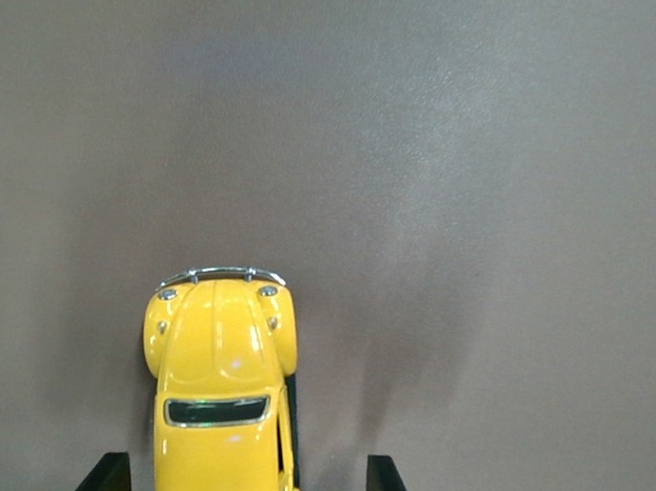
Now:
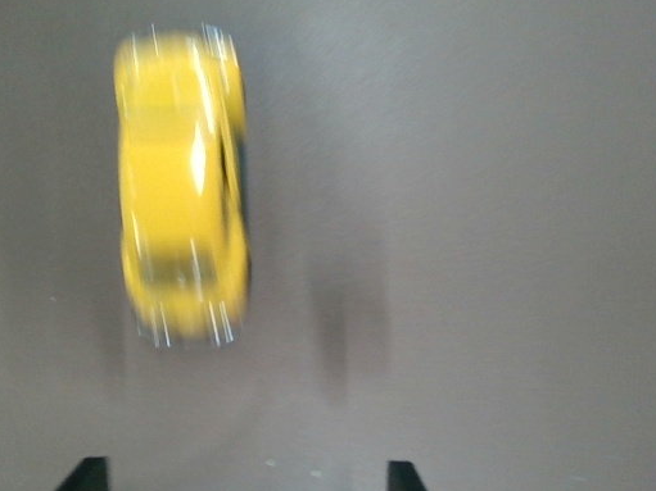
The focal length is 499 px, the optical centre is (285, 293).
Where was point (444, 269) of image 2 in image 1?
out of view
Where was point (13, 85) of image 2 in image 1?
[14, 439]
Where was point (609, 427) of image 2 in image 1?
out of view
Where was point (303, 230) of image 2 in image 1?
out of view
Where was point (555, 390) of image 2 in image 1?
out of view
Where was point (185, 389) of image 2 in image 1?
out of view
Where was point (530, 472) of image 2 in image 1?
out of view
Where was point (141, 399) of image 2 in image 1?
out of view
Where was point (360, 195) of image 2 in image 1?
out of view
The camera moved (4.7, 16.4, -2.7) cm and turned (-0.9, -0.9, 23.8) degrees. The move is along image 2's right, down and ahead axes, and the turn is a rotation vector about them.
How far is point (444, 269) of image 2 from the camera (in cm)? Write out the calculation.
Match in image 1: out of view, so can't triangulate
Depth ≈ 20.3 cm
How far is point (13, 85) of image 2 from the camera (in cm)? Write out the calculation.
Match in image 1: (14, 439)
Lens distortion: small
With the camera's turn undone = (14, 439) rotated by (0.9, 0.9, -23.8) degrees = (104, 524)
Disparity in y = 524 − 85 = 439 px
Pixels from centre = 524 − 293 = 231 px
Depth = (focal length × move down − pixels from centre × move ahead) ÷ disparity = (499 × 16.4 − 231 × (-2.7)) ÷ 439 = (8183.6 − (-623.7)) ÷ 439 = 8807.3 ÷ 439 = 20.1 cm
